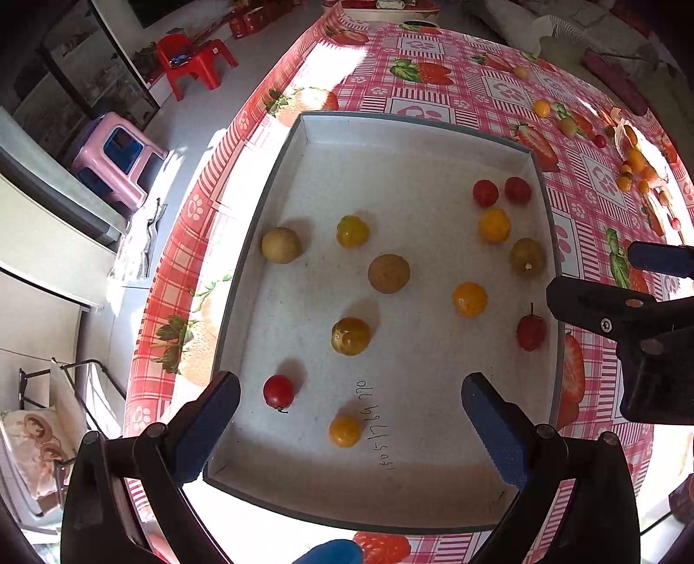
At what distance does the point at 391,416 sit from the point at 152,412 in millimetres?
164

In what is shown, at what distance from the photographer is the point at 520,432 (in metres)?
0.06

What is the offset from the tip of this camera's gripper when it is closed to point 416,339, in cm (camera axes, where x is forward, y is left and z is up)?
(3.6, -4.3, 0.7)

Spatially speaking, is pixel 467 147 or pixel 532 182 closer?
pixel 532 182

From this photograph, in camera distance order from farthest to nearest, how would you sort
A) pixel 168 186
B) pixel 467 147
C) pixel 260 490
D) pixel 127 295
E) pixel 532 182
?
1. pixel 168 186
2. pixel 127 295
3. pixel 467 147
4. pixel 532 182
5. pixel 260 490

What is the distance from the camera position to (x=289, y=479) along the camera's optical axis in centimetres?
14.7

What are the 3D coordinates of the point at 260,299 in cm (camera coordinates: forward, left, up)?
(18.2, 6.3, -0.2)

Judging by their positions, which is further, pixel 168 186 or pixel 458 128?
pixel 168 186

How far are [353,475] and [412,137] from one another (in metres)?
0.27

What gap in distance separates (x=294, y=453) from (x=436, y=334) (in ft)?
0.40

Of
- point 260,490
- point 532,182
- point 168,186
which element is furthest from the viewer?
point 168,186

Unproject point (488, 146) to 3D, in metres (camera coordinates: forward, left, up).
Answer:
(0.185, -0.121, 0.131)

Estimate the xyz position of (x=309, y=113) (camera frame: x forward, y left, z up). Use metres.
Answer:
(0.189, 0.034, 0.158)

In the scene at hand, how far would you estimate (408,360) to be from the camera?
0.16m

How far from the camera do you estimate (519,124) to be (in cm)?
22.1

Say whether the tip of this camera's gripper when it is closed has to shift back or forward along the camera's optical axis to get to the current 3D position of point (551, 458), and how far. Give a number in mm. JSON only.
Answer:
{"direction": "back", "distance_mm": 83}

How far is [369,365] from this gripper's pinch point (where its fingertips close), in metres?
0.04

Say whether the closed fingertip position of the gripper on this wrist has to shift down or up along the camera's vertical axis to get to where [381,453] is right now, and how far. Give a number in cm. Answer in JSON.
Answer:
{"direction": "down", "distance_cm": 6.5}

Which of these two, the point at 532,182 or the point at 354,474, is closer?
the point at 354,474

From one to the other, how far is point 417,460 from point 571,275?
0.636 ft

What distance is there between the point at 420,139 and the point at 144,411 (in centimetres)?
30.1

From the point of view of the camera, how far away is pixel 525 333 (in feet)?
0.49

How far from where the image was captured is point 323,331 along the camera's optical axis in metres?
0.17

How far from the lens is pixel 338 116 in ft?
0.62

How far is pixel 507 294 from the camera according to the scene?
170 mm

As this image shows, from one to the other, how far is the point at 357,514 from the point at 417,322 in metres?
0.13

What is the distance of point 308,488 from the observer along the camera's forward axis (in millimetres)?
144
